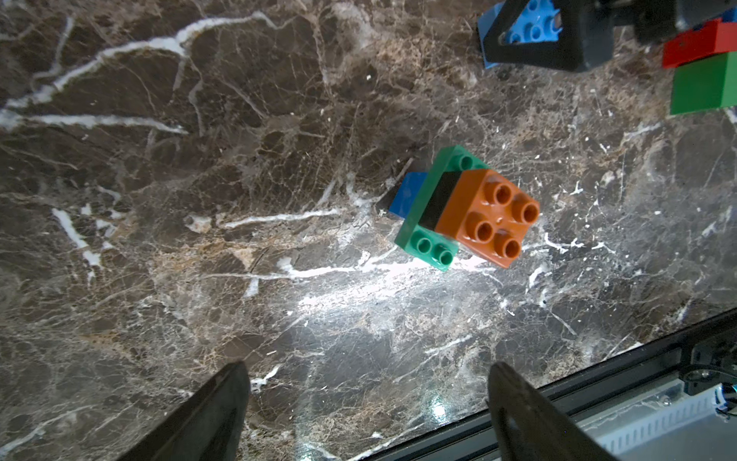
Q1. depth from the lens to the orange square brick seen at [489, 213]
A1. Around 4.4 in.

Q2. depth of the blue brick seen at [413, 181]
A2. Around 7.3 in.

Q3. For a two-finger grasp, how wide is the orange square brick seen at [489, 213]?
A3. Approximately 1.5 in.

